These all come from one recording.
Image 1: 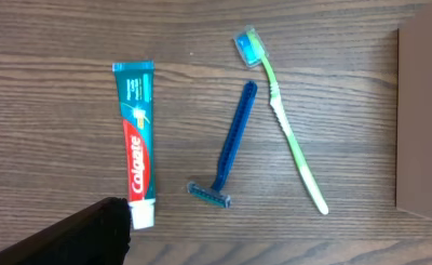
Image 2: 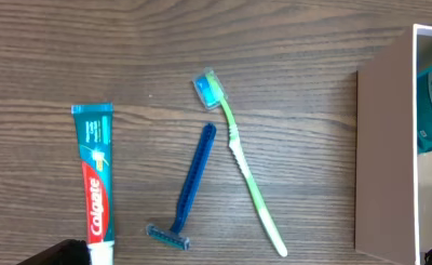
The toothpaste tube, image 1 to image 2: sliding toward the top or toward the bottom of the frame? Toward the bottom.
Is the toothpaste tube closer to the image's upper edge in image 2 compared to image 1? No.
